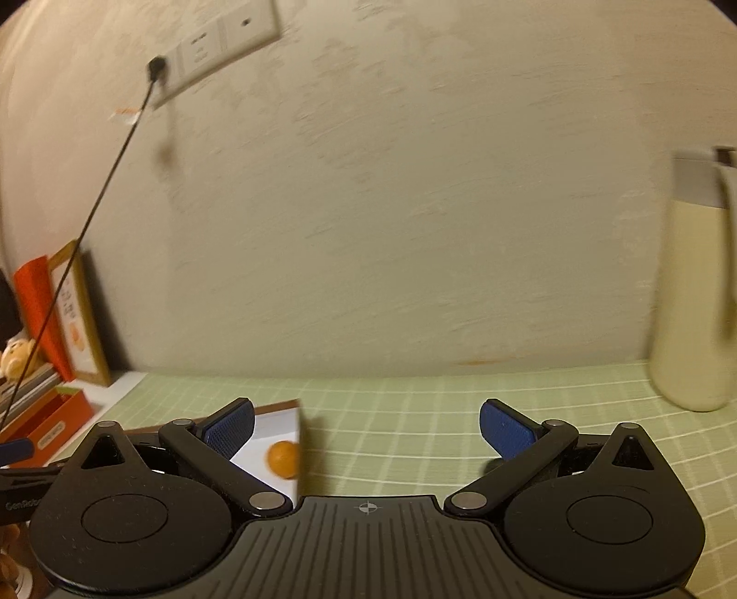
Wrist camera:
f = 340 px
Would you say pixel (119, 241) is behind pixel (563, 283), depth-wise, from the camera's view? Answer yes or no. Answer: Yes.
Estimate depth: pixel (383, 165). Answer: Approximately 37.4 cm.
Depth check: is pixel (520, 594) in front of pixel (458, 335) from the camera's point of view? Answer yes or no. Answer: Yes.
